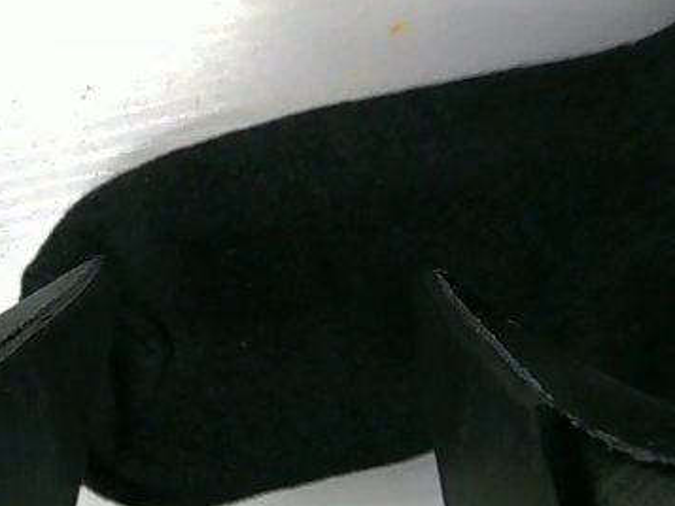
Is the black sock at (486, 248) located more distant from the camera compared to the surface at (564, 416)? Write 1 for yes and 0 for no.
1
what depth is the surface at (133, 46) at
(Unit: m) Number only.
0.170
How far back from the lens is the surface at (95, 55) (m)? Number only.
0.170
Can you measure the black sock at (486, 248) to the surface at (564, 416) (m)? Number only.
0.104
Looking at this photo, what's the depth of the surface at (138, 482) (m)? Number only.
0.187
How far apart, point to point, are the surface at (292, 387) and the surface at (138, 482) (m)? Number only.
0.046
Say how far the surface at (133, 46) is from the surface at (214, 104). (Unit: m) Number only.
0.024
Work out how far the surface at (292, 387) is from the camera's viewpoint. (Unit: m) Number only.
0.185
